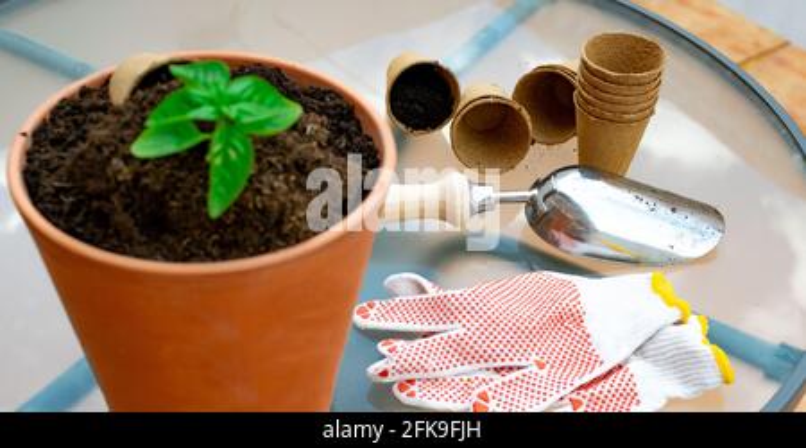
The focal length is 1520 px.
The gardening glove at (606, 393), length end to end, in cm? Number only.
21.6

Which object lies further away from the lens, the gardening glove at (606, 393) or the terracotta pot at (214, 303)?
gardening glove

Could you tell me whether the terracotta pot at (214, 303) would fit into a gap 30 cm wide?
yes

